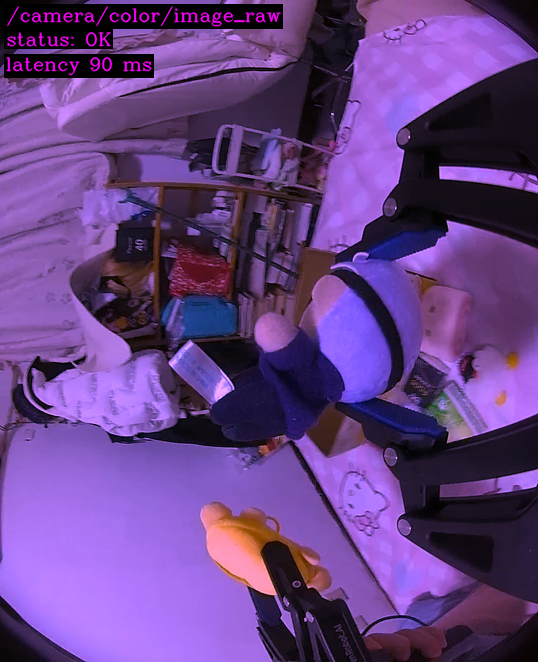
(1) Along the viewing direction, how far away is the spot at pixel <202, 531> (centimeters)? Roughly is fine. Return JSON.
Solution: {"answer_cm": 87}
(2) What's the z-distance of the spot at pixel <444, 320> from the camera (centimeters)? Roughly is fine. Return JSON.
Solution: {"answer_cm": 22}
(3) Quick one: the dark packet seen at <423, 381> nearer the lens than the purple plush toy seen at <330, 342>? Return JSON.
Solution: {"answer": false}
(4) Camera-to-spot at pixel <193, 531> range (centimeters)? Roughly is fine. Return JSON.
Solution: {"answer_cm": 86}
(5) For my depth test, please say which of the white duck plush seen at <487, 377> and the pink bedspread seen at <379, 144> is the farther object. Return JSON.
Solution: {"answer": "pink bedspread"}
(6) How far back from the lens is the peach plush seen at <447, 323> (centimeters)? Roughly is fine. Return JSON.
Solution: {"answer_cm": 22}
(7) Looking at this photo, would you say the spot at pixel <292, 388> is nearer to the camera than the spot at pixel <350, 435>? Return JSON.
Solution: {"answer": true}
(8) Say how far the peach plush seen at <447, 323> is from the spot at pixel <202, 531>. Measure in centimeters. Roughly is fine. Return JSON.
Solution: {"answer_cm": 123}
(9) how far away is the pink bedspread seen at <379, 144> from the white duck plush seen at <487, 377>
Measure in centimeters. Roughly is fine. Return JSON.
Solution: {"answer_cm": 37}
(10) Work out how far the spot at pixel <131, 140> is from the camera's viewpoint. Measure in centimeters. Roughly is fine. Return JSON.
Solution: {"answer_cm": 72}
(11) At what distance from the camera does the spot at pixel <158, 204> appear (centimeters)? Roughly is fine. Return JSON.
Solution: {"answer_cm": 81}
